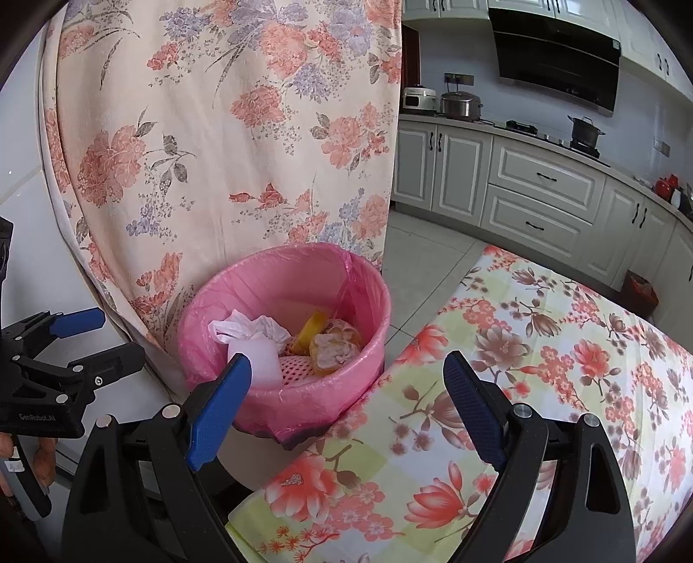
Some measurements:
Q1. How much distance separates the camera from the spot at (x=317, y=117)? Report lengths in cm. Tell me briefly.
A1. The z-distance from the camera to the spot at (x=317, y=117) is 41.2 cm.

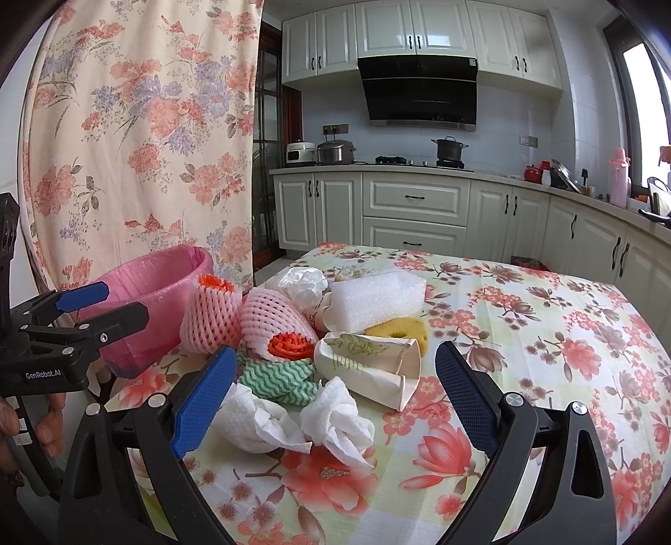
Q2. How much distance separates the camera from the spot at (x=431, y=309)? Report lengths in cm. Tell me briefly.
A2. The z-distance from the camera to the spot at (x=431, y=309) is 35.1 cm.

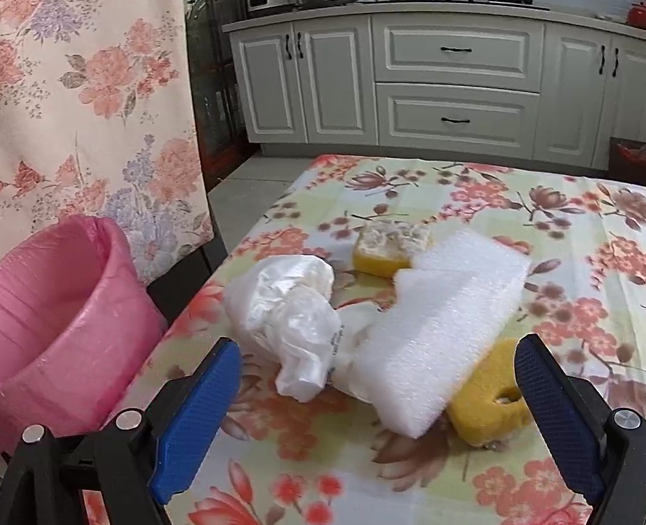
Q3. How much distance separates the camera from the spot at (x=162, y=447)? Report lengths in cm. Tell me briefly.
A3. The z-distance from the camera to the spot at (x=162, y=447) is 7.0 cm.

